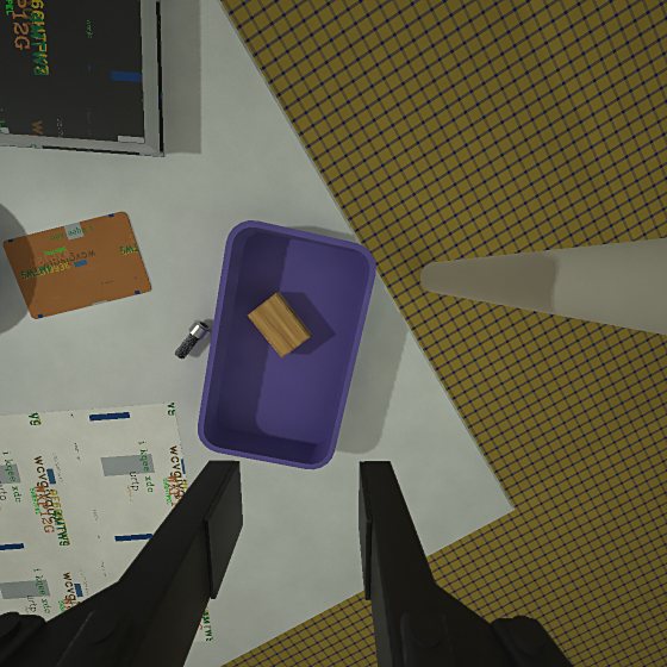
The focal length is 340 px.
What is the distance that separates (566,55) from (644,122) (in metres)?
0.292

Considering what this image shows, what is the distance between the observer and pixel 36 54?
0.610 ft

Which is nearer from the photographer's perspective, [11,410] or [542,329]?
[11,410]

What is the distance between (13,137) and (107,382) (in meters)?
0.161

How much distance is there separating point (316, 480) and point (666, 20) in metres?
1.460

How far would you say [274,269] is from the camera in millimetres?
229

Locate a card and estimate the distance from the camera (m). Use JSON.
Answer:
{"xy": [78, 265], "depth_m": 0.228}

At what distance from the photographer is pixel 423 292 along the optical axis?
1.023 meters

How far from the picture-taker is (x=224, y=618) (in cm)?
28.0

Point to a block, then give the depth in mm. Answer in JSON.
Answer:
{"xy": [280, 324], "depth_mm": 219}

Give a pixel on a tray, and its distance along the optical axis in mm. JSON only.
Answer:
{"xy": [298, 385], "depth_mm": 243}

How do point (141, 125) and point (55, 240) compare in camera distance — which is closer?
point (141, 125)

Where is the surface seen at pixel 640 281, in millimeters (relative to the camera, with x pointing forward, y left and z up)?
(300, -271, 46)

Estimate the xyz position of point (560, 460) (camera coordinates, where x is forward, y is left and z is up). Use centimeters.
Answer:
(112.8, -75.4, -42.1)

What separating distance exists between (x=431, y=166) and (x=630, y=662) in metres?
1.936

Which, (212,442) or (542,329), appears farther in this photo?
(542,329)

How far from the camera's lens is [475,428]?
110.3 centimetres

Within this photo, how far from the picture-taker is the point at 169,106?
21.3cm

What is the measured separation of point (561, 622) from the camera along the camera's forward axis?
124.1 cm

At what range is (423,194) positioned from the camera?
3.198ft

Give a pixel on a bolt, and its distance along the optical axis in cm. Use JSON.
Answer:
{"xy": [192, 338], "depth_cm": 22.9}
